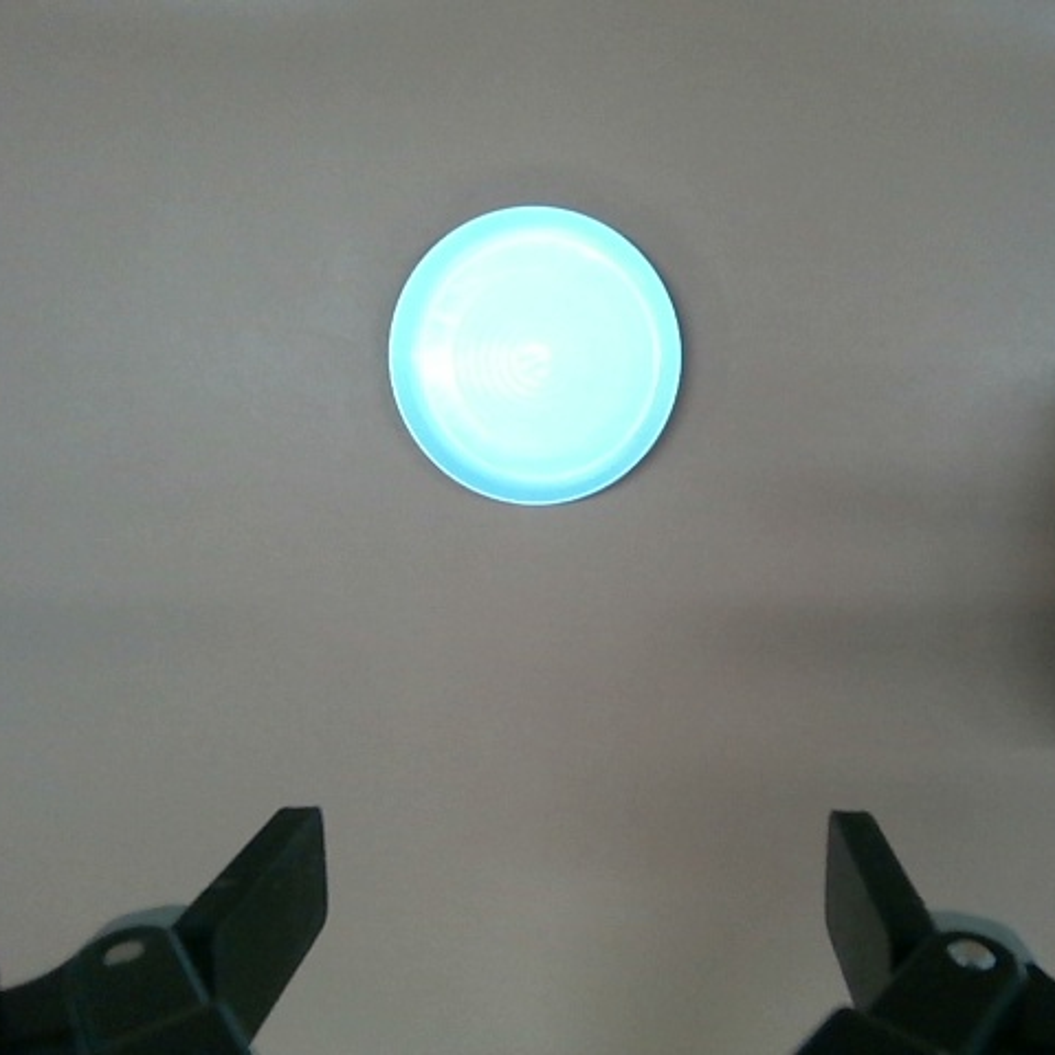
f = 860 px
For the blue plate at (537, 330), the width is 18.6 centimetres.
